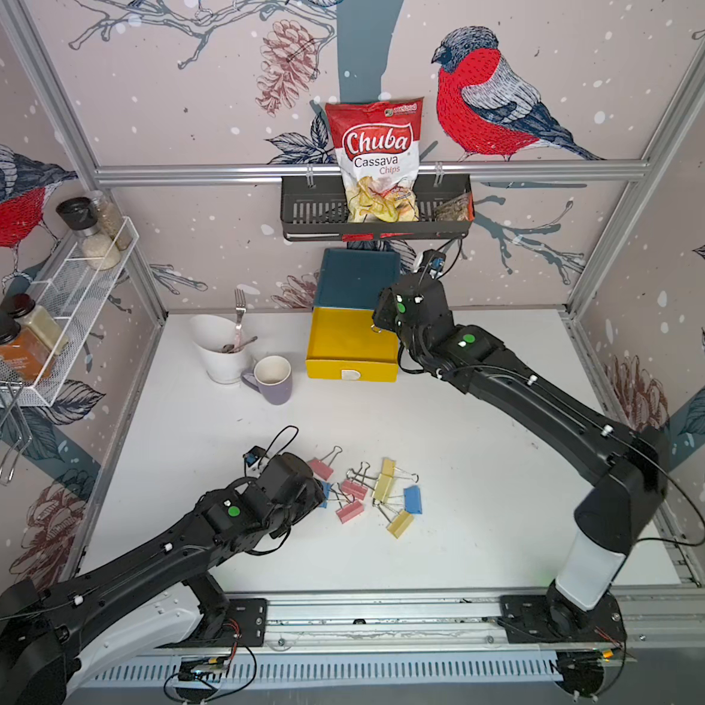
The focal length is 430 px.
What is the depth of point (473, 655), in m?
0.722
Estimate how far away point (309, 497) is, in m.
0.633
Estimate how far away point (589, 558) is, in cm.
56.1
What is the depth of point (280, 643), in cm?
72.9
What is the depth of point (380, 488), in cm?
88.5
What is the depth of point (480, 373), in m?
0.543
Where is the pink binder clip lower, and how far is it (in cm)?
(345, 513), 85.8 cm
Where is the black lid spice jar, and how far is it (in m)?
(99, 251), 0.842 m
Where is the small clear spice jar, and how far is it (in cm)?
(112, 224), 86.9 cm
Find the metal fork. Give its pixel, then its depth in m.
(240, 297), 1.040 m
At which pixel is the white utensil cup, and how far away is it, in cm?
(214, 337), 105.3 cm
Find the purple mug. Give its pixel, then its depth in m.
(272, 374), 1.015 m
